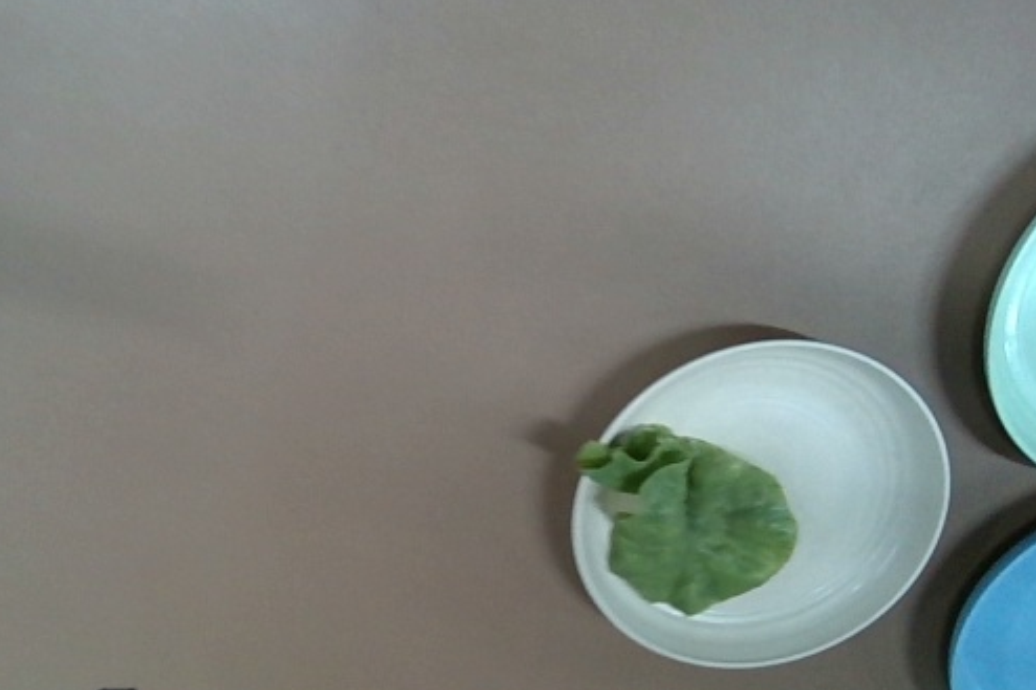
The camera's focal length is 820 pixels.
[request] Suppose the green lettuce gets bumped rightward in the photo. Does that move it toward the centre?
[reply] no
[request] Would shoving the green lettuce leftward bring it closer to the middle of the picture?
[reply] yes
